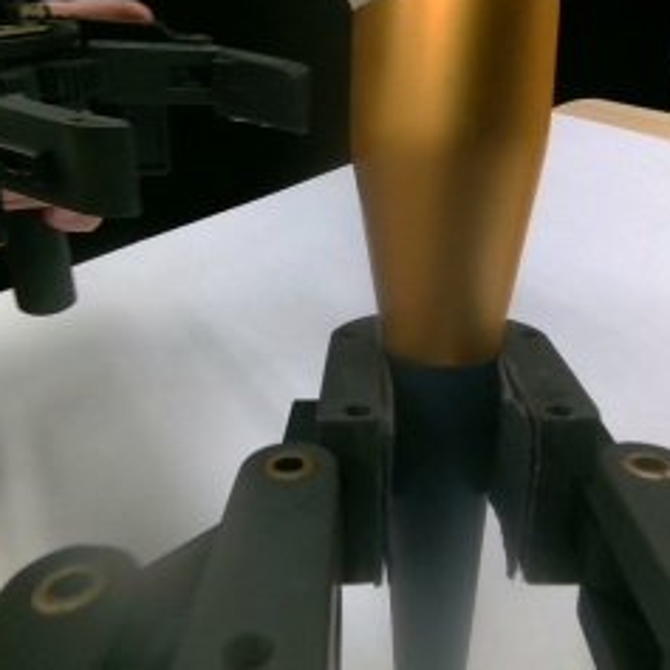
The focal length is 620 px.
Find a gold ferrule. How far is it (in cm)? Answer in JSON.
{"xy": [453, 49], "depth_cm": 6.0}
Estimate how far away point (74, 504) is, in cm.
26.3
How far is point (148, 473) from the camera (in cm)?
27.1
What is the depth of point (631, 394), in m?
0.26
